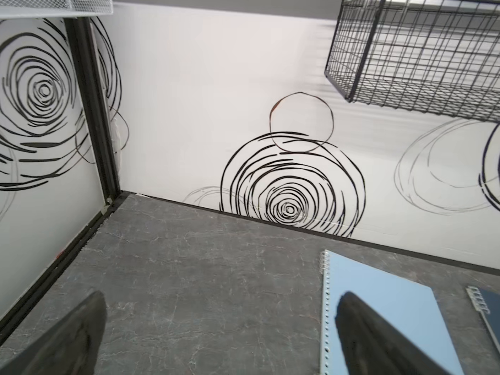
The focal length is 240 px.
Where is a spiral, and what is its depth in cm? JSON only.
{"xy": [290, 187], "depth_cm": 52.6}
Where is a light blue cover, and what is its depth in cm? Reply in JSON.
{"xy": [404, 301], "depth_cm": 40.2}
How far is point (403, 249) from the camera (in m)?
0.517
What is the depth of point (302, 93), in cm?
43.6
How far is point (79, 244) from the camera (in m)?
0.458
